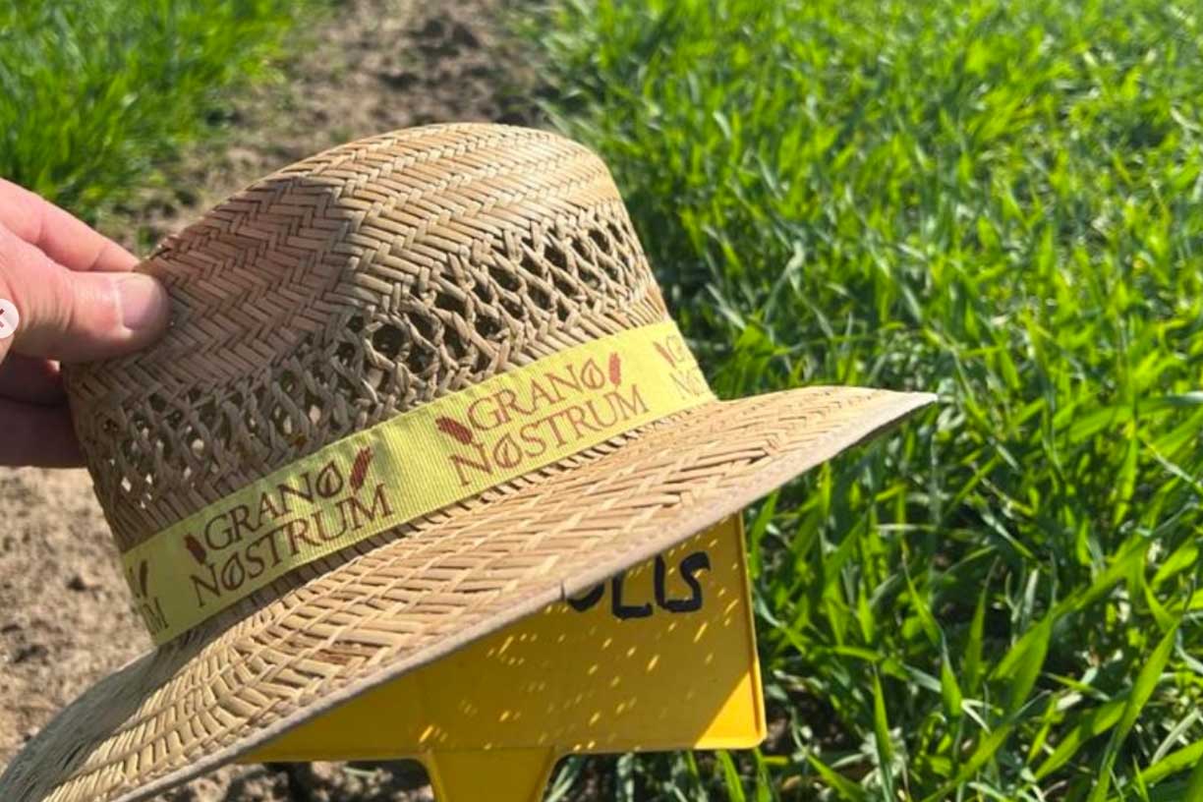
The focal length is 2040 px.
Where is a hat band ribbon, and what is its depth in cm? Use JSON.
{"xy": [410, 470], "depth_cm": 59.4}
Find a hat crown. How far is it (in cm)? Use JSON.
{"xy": [355, 307], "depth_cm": 60.6}
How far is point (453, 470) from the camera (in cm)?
59.4
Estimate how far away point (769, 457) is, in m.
0.555
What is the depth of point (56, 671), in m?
0.818
